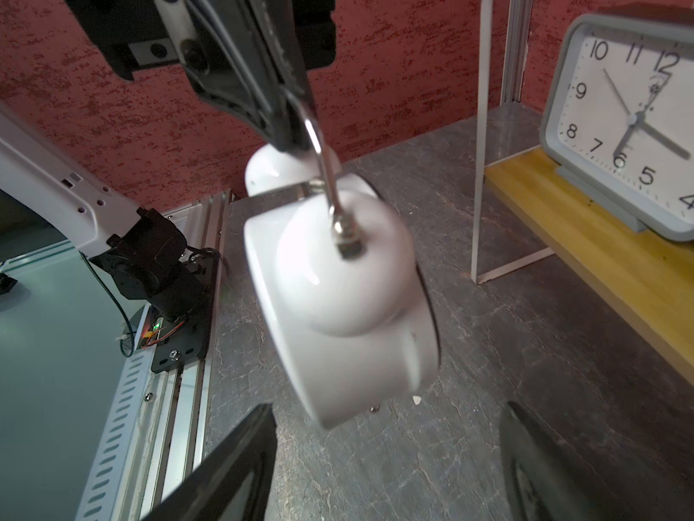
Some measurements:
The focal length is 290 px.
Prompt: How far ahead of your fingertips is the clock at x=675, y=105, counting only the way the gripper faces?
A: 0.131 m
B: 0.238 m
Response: A

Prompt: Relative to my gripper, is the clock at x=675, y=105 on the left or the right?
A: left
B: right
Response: B

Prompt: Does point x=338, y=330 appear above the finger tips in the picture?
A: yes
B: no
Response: A

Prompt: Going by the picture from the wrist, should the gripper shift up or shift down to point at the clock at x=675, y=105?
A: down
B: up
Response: B

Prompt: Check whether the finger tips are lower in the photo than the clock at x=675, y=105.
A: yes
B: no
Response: A

